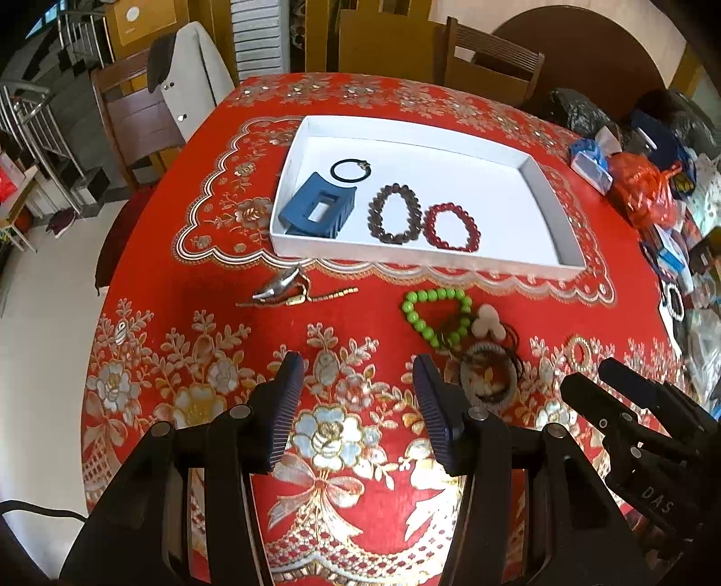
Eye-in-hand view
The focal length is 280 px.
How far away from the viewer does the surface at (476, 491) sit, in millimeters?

Somewhere near 49 mm.

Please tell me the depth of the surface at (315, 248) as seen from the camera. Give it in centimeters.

The depth is 22.8 cm.

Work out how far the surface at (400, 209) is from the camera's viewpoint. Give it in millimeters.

273 mm.

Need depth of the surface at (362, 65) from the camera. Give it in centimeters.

The depth is 72.4 cm.

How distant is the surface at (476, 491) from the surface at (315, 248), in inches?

Straight line: 8.2 in.

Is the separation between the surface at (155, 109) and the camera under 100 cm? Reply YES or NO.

YES

